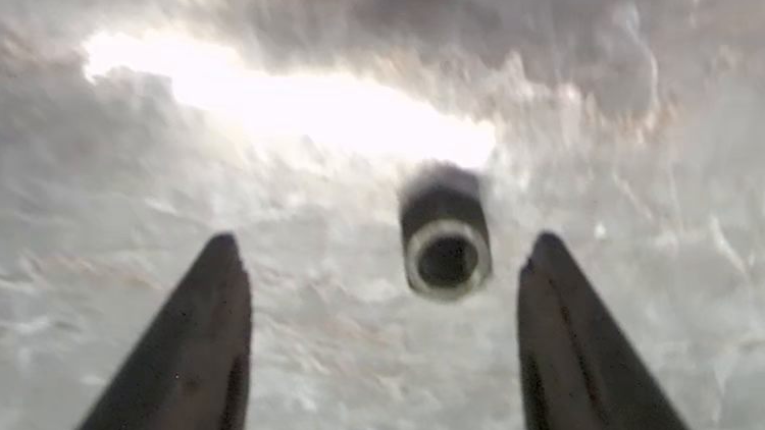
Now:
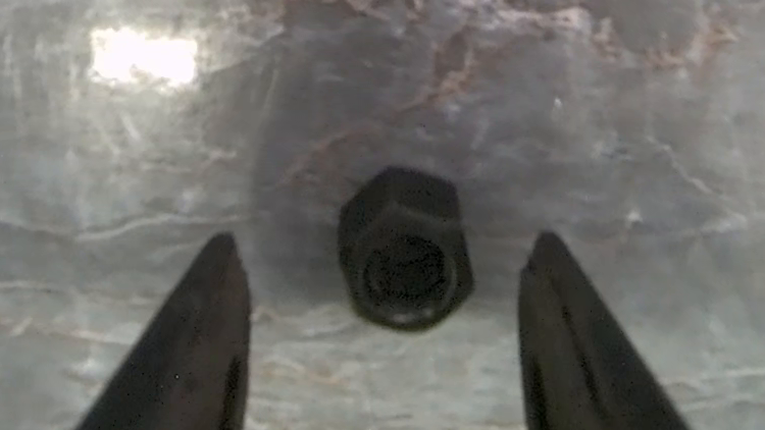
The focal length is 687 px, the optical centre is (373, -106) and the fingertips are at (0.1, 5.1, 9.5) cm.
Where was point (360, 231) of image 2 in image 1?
[413, 230]
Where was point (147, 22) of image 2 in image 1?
[281, 76]
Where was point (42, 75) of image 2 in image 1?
[202, 107]
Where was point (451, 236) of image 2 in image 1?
[477, 238]
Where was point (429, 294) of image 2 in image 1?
[460, 278]
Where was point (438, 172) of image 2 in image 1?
[469, 192]
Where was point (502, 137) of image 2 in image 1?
[515, 170]
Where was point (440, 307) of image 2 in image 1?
[465, 288]
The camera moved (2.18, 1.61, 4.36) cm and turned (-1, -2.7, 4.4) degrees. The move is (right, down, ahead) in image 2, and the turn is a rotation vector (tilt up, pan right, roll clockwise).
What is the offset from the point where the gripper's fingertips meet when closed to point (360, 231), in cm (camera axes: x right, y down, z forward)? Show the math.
Same point in image 1: (413, 230)
Lens distortion: small
Corrected for the turn = (413, 230) rotated by (1, 2.7, -4.4) degrees = (470, 212)
Shift in x = 470 - 360 = 110 px
Pixels from centre = 470 - 373 = 97 px
Depth = (focal length * move right - pixels from centre * move ahead) / shift = (687 * 2.18 - 97 * 4.36) / 110 = (1497.66 - 422.92) / 110 = 1074.74 / 110 = 9.8 cm
Right of the camera: about -0.2 cm
Down from the camera: about 4.5 cm
Offset = (right, down, depth) - fingertips = (-0.2, 4.5, 9.8) - (0.1, 5.1, 9.5) = (-0.3, -0.6, 0.3) cm
Between the fingers? maybe
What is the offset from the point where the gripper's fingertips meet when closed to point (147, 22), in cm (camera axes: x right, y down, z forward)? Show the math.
Same point in image 1: (281, 76)
Lens distortion: small
Corrected for the turn = (281, 76) rotated by (1, 2.7, -4.4) degrees = (328, 68)
Shift in x = 328 - 147 = 181 px
Pixels from centre = 328 - 373 = -45 px
Depth = (focal length * move right - pixels from centre * move ahead) / shift = (687 * 2.18 - (-45) * 4.36) / 181 = (1497.66 - (-196.2)) / 181 = 1693.86 / 181 = 9.4 cm
Right of the camera: about -3.1 cm
Down from the camera: about 1.6 cm
Offset = (right, down, depth) - fingertips = (-3.1, 1.6, 9.4) - (0.1, 5.1, 9.5) = (-3.2, -3.5, -0.1) cm
Between the fingers? no
